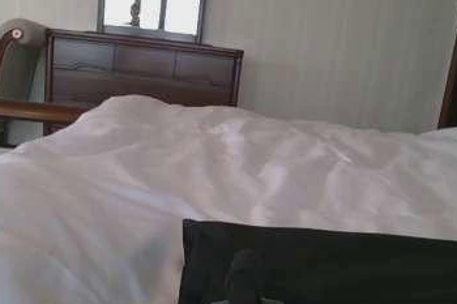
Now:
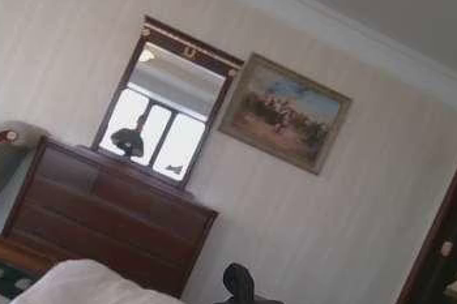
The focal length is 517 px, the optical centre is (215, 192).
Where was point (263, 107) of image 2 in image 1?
out of view
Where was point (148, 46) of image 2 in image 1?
out of view
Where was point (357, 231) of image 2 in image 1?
[387, 32]
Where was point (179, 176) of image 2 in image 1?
[193, 32]
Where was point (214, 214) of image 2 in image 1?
[240, 53]
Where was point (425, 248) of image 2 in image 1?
out of view
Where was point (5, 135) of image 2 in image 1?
[11, 34]
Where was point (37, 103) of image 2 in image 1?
[28, 4]
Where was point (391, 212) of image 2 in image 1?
[417, 1]
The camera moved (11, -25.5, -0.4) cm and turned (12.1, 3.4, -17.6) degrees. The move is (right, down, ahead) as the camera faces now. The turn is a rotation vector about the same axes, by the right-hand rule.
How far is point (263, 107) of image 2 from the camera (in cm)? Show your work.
In image 1: out of view, so can't triangulate
Depth by eye ≈ 368.8 cm
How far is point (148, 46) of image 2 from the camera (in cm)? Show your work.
In image 1: out of view, so can't triangulate
Depth by eye ≈ 354.6 cm
